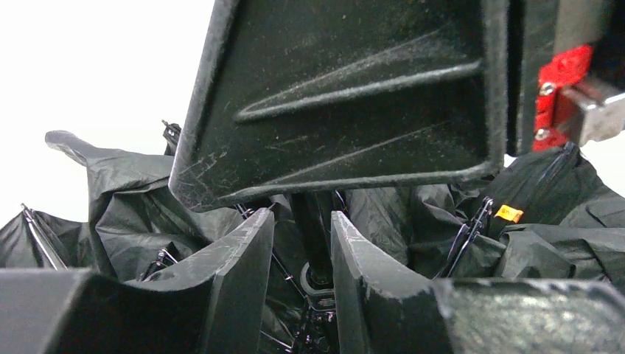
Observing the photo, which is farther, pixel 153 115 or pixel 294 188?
pixel 153 115

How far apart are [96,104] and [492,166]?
44.9 centimetres

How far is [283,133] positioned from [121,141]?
36.0 centimetres

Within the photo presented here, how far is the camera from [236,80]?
6.3cm

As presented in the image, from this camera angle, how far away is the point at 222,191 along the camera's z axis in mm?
88

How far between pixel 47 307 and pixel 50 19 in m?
0.515

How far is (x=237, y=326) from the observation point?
0.276 ft

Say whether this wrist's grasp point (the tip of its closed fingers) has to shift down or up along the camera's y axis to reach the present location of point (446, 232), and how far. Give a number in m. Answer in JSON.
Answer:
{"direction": "down", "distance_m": 0.029}

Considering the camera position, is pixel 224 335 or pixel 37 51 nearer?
pixel 224 335

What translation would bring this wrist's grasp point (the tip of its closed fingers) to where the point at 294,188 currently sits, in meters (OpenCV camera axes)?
(0.001, -0.015, -0.071)

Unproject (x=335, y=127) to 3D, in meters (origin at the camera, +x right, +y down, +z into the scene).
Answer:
(0.005, -0.011, 0.066)

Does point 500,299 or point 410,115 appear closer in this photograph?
point 500,299

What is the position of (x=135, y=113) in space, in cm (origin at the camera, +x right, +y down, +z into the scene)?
(-21.1, -8.2, 38.0)

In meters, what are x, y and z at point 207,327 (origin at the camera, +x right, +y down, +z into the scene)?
(-0.020, 0.028, 0.061)

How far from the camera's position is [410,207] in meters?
0.311

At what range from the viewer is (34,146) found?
354 mm

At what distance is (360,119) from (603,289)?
0.143 ft

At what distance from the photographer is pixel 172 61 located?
1.394 ft

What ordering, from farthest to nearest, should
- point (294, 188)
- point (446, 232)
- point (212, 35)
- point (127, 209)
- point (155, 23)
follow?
point (155, 23) → point (446, 232) → point (127, 209) → point (294, 188) → point (212, 35)

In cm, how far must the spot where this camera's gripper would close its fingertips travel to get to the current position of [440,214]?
19.0

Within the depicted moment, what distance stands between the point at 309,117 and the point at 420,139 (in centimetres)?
2.3

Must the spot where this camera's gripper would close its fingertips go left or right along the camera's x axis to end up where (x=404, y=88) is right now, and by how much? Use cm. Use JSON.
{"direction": "right", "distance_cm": 2.2}

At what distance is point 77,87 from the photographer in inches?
15.67

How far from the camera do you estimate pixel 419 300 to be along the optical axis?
0.115 feet

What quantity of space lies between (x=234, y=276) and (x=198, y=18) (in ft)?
1.614

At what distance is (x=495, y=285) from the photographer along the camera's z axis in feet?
0.106

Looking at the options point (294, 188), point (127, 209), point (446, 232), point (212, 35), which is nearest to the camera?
point (212, 35)
